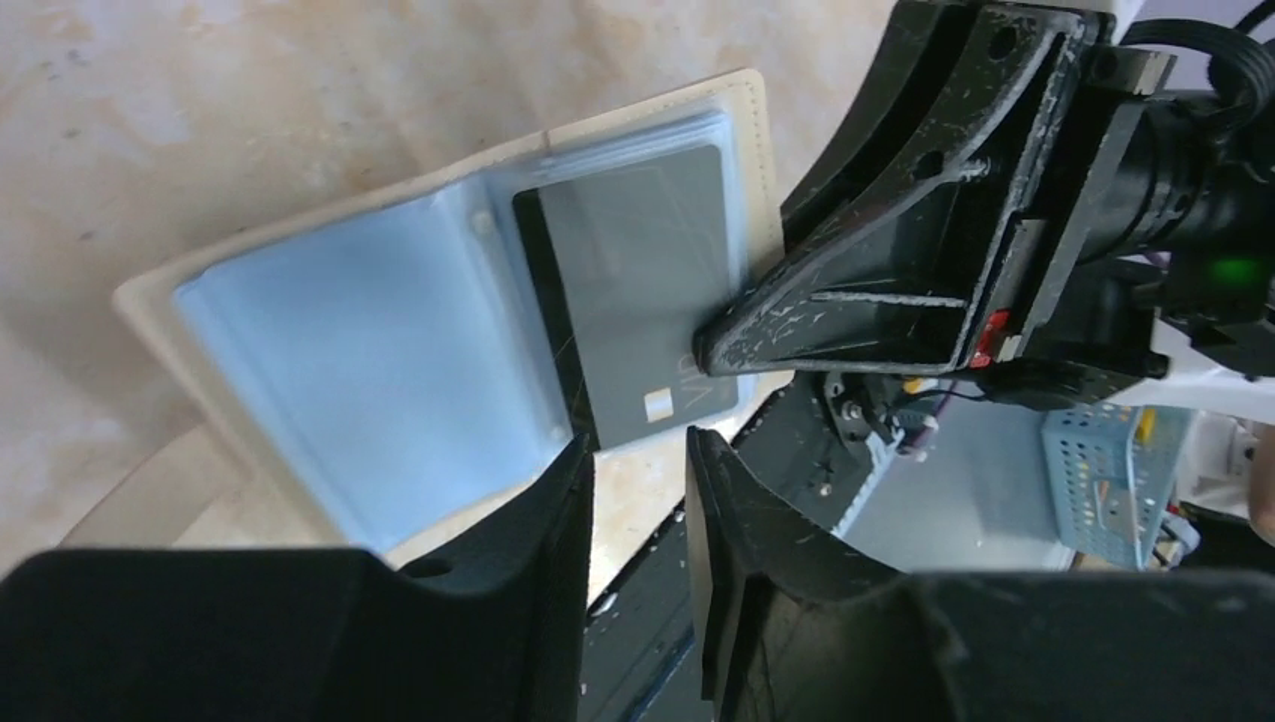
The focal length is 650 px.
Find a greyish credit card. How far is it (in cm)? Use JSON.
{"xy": [621, 229], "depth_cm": 16.6}
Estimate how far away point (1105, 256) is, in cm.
21.1
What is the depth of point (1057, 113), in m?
0.167
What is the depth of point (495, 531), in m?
0.090
